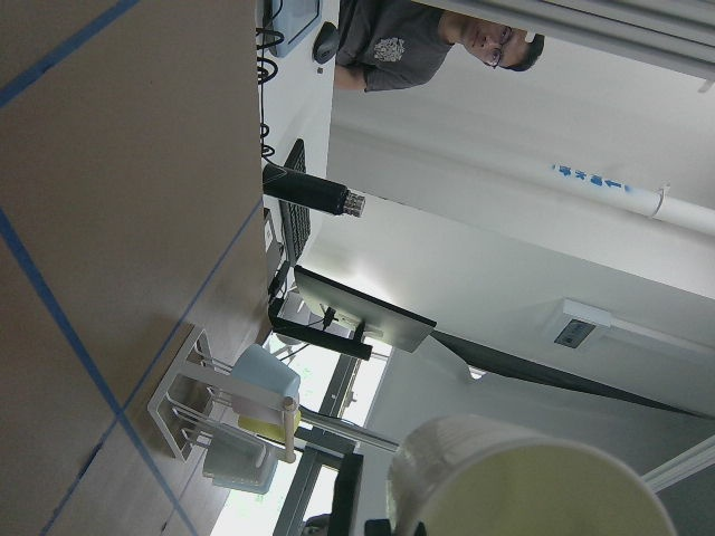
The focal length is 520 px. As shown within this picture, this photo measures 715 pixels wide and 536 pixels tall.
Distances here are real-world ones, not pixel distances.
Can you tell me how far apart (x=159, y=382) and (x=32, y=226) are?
1.157 feet

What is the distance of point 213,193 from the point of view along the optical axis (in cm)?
66.0

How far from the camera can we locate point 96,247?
0.455 metres

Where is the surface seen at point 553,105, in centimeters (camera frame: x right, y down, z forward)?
(97.4, -82.6, 259.0)

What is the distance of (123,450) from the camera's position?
634mm

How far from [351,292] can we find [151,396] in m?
0.483

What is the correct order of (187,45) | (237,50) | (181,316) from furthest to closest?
(181,316) → (237,50) → (187,45)

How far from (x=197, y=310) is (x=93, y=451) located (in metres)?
0.226

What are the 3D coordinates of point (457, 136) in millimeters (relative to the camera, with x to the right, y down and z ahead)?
(485, -657, 2543)

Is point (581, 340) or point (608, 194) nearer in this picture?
point (608, 194)

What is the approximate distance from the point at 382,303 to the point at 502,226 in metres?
1.538

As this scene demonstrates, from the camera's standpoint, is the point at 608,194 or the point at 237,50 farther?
the point at 608,194

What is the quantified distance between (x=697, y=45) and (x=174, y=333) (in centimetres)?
64.9

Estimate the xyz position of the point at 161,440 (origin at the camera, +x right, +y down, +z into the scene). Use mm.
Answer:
(-284, 245, 749)

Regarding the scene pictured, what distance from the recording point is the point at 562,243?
2.403 metres

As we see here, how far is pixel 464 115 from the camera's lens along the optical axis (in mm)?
2760

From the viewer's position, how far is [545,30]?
0.491 m

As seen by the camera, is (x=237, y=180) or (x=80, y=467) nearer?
(x=80, y=467)

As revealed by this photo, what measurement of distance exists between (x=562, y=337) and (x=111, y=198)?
2.662 metres

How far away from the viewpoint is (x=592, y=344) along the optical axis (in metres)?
2.723

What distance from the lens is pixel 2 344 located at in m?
0.380

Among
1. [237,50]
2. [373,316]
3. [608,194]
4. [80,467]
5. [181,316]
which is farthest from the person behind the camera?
[608,194]

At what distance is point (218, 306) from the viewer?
802 millimetres
